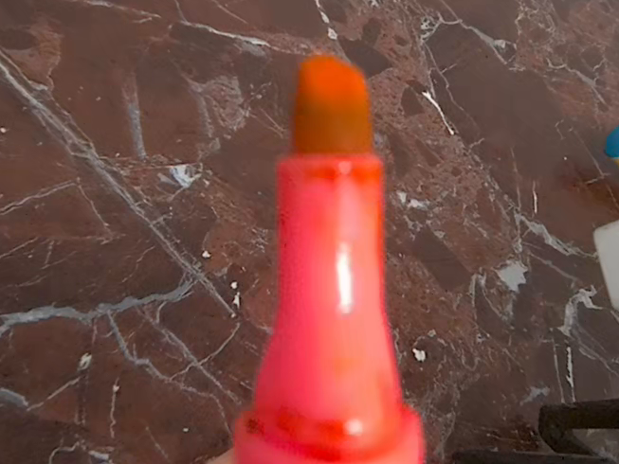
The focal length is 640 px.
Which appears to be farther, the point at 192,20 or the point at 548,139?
the point at 548,139

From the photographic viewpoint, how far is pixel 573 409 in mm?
272

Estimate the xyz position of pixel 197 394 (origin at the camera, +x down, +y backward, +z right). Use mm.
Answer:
(54, -230, -39)

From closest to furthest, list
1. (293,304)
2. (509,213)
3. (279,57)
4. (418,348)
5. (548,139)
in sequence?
1. (293,304)
2. (418,348)
3. (279,57)
4. (509,213)
5. (548,139)

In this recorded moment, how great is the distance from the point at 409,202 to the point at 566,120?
155 millimetres

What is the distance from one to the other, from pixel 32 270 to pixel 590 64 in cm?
38.5

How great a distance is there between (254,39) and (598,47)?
0.282 meters

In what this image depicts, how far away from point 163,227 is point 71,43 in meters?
0.081

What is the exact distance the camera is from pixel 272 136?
288 millimetres

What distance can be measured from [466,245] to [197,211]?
0.454 ft

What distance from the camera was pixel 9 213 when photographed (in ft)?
0.737

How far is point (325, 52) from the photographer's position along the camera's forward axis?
0.333 metres

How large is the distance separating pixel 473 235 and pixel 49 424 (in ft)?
0.692

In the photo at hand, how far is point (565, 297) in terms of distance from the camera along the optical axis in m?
0.338

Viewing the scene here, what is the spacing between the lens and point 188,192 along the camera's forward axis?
259 millimetres

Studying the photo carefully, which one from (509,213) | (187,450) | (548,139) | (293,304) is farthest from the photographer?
(548,139)

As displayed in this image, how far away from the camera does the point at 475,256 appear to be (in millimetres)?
319

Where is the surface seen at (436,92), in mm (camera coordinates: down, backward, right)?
(-73, -352, 71)

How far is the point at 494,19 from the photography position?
40.7 centimetres

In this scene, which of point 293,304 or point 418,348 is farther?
point 418,348

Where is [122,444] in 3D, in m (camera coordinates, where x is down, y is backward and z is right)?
(0.065, -0.212, -0.060)

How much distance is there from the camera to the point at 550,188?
366 mm
